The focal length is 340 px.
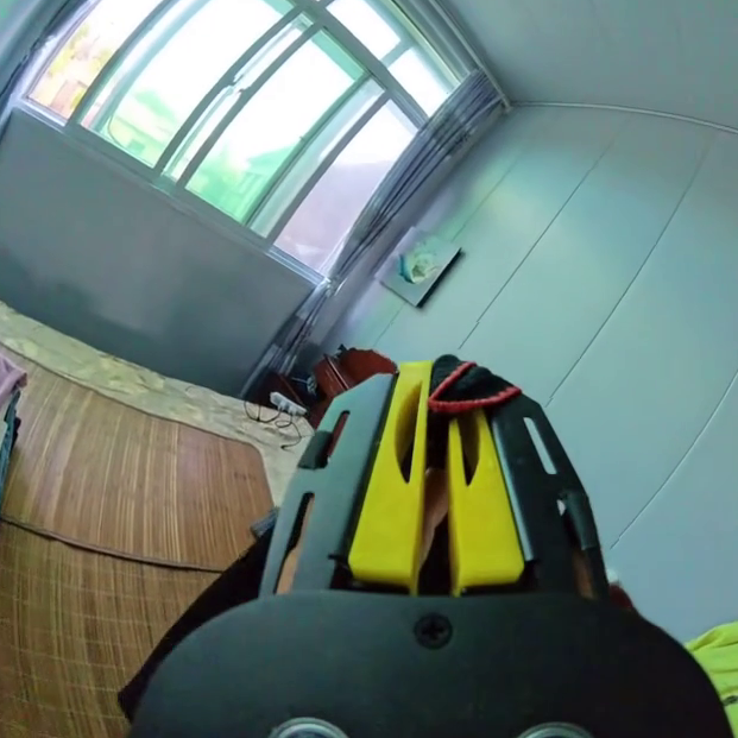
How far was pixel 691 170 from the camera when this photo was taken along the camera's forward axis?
3.941ft

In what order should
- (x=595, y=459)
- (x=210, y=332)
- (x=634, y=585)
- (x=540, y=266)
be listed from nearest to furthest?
(x=634, y=585)
(x=595, y=459)
(x=540, y=266)
(x=210, y=332)

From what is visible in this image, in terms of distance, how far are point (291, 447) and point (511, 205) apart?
7.559ft

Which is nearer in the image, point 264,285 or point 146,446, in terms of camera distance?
point 146,446

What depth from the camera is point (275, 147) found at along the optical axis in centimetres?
229.1

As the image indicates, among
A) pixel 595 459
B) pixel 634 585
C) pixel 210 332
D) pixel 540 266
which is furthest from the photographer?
pixel 210 332

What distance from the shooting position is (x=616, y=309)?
57.42 inches

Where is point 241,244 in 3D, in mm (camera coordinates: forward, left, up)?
(2497, 1029, 966)

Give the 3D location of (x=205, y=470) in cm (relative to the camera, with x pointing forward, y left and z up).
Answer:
(134.3, 71.7, -42.2)

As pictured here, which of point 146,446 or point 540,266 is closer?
point 146,446

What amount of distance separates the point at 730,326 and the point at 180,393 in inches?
112.40

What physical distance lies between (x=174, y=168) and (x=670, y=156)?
344.0 centimetres

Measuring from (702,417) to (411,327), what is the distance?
202.3 cm

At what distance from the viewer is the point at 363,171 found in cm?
270.2

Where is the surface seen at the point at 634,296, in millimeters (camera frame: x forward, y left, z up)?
(1396, -1392, 401)

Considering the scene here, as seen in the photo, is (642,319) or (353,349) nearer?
(642,319)

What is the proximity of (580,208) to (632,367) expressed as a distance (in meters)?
1.181

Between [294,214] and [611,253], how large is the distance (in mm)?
2394

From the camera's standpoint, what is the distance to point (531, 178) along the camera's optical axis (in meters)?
2.167

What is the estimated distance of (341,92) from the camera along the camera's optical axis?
223.8 cm

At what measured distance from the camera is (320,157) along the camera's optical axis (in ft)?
8.164

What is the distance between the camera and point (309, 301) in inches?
119.01

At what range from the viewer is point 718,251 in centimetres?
104.2
